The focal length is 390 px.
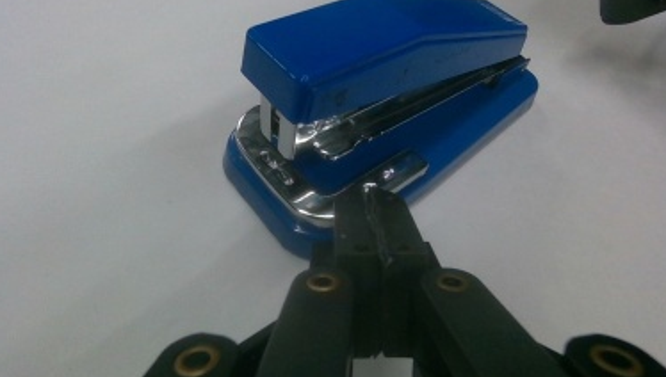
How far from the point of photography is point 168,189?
0.126m

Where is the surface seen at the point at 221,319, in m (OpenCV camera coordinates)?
(-0.031, 0.036, 0.105)

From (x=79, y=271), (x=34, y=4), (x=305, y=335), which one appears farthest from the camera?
(x=34, y=4)

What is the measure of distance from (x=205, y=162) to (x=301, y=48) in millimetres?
65

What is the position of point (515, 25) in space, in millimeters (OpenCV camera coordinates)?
(63, -56, 135)

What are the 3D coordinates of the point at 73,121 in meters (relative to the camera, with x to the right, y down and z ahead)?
(-0.093, -0.024, 0.137)

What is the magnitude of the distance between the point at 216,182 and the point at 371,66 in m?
0.068

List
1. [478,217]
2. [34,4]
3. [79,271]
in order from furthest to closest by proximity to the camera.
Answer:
[34,4], [478,217], [79,271]

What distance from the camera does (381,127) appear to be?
0.118 meters

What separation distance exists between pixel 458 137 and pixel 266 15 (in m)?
0.113

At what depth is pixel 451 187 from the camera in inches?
5.59

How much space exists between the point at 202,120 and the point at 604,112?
17.9cm

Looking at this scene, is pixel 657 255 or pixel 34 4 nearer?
pixel 657 255

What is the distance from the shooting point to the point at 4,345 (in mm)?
94

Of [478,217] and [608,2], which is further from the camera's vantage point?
[608,2]

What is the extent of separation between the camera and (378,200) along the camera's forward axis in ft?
0.308

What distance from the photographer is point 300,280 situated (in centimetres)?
7.1

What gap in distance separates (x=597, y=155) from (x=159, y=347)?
0.177 meters

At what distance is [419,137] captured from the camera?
13.4 centimetres

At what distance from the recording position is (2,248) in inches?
4.25

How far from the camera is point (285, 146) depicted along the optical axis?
0.101 m

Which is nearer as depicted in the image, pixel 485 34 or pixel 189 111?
pixel 485 34

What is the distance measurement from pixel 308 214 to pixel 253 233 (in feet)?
0.073
